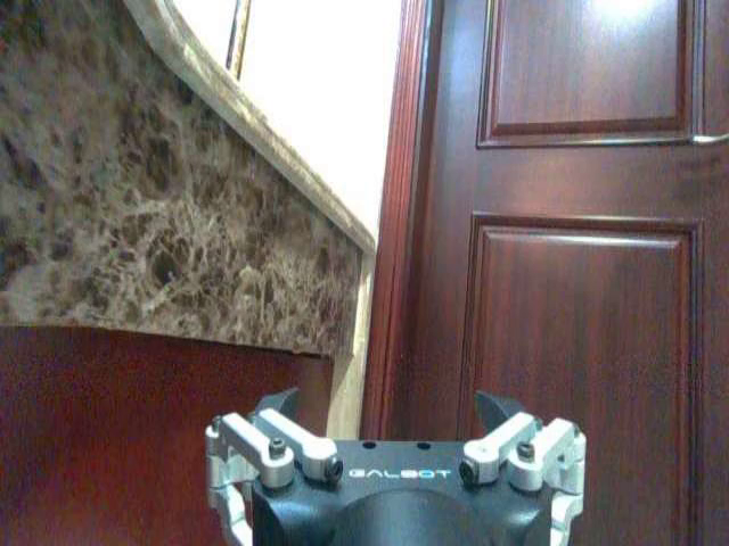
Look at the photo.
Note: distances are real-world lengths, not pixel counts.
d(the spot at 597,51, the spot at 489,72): 23.6 centimetres
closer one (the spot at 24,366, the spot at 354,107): the spot at 24,366
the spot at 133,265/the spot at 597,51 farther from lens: the spot at 597,51
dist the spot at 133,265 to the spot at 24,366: 9.3 centimetres
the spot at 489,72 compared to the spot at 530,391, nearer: the spot at 530,391
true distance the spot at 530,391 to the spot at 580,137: 44.1 centimetres
